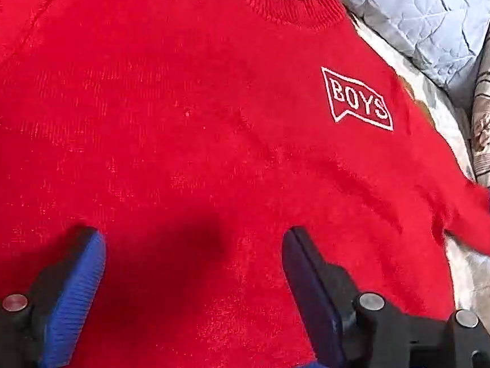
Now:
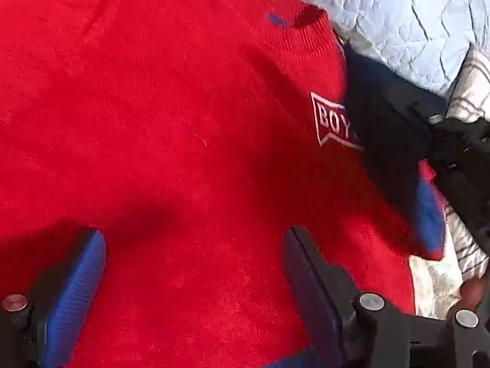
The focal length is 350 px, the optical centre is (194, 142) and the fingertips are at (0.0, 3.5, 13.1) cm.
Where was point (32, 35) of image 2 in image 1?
out of view
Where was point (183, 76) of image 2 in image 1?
[169, 53]
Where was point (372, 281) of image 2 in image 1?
[402, 270]
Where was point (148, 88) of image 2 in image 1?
[127, 65]
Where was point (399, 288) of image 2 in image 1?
[436, 278]
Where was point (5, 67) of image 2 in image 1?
out of view
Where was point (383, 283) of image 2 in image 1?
[417, 273]
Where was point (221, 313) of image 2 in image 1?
[222, 308]
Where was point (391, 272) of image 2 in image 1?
[425, 260]
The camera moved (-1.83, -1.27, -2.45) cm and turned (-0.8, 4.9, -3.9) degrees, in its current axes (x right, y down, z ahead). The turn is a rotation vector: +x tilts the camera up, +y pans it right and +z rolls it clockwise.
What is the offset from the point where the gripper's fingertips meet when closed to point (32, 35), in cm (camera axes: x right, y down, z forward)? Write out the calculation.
Match in image 1: out of view, so can't triangulate
Depth by eye ≈ 13.5 cm
Right of the camera ≈ -7.0 cm
Down from the camera ≈ -4.6 cm
Offset = (right, down, depth) - fingertips = (-7.0, -4.6, 13.5) - (0.0, 3.5, 13.1) = (-7.0, -8.1, 0.4) cm
Would the fingertips close on that exact spot? no
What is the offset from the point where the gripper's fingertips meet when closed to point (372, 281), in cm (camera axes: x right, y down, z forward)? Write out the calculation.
Match in image 1: (402, 270)
Lens distortion: too large to triangulate
Depth by eye ≈ 23.7 cm
Right of the camera ≈ 14.2 cm
Down from the camera ≈ 11.1 cm
Offset = (right, down, depth) - fingertips = (14.2, 11.1, 23.7) - (0.0, 3.5, 13.1) = (14.2, 7.6, 10.6) cm
Would the fingertips close on that exact spot? no
